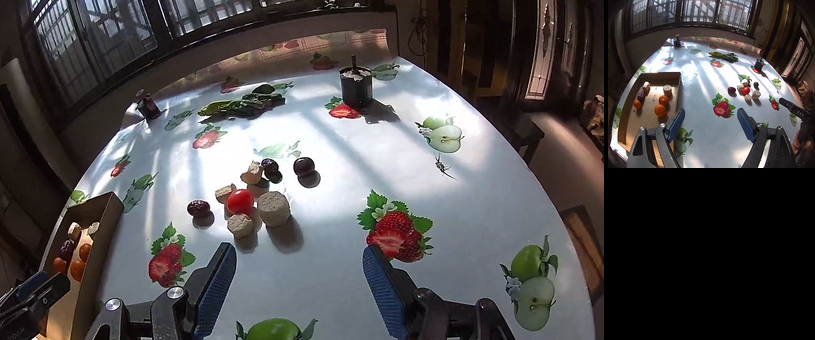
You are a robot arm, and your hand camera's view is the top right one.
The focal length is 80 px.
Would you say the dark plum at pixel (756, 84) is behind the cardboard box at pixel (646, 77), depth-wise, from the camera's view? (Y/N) Y.
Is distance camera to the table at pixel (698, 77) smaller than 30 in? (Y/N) Y.
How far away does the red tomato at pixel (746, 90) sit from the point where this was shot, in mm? I'd say 281 mm.
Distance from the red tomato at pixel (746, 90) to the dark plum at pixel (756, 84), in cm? 9.0 cm
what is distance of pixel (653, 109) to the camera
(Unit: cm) Approximately 19.4 cm.
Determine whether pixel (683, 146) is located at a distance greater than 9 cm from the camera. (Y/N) Y.
